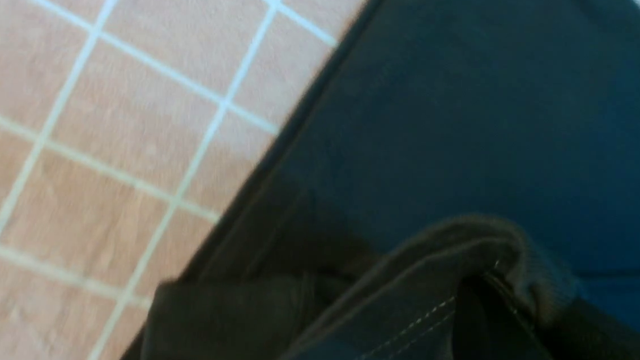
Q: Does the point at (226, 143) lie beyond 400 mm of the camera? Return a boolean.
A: False
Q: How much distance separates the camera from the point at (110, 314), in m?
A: 0.186 m.
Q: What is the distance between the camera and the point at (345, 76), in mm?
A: 195 mm.
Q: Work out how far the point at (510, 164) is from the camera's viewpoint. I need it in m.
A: 0.228 m.
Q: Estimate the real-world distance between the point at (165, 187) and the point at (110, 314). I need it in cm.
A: 5.1 cm.
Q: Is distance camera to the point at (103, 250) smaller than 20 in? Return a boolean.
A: True
